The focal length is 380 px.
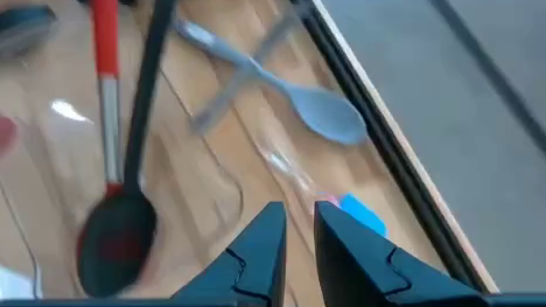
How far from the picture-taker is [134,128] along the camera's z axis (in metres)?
0.358

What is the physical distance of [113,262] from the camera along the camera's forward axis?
1.132 ft

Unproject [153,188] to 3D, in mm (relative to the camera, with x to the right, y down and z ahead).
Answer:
(-129, 38, 409)

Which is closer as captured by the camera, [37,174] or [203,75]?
[37,174]

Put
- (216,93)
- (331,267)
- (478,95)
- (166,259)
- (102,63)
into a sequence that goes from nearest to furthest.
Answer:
(331,267)
(102,63)
(166,259)
(216,93)
(478,95)

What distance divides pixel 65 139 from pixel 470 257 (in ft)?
1.501

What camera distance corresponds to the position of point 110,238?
349mm

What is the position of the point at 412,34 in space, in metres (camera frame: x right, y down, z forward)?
(0.597, -0.510, 1.631)

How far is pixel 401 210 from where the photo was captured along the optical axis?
0.430 m

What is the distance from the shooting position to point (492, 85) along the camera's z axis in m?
1.585

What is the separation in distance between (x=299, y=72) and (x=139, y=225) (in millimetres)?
265

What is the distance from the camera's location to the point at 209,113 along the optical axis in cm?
44.8

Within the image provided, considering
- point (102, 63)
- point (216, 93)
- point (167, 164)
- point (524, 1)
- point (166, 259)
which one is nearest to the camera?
point (102, 63)

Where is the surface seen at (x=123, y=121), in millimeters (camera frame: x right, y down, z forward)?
(-170, -36, 431)

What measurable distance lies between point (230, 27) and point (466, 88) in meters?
1.363

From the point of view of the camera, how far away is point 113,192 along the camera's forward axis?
36.0 cm

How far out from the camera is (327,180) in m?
0.434

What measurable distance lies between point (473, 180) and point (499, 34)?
75.3 centimetres

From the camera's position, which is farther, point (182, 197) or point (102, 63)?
point (182, 197)

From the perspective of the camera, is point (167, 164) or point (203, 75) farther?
point (203, 75)

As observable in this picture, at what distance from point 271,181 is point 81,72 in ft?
0.855

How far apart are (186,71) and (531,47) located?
70.92 inches

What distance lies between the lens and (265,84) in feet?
1.547
